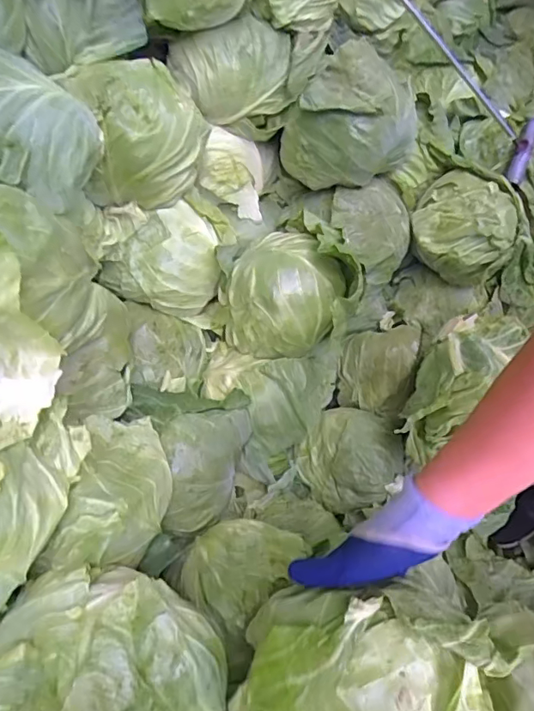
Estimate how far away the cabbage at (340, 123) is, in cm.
70.2
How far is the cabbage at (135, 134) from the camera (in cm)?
61.1
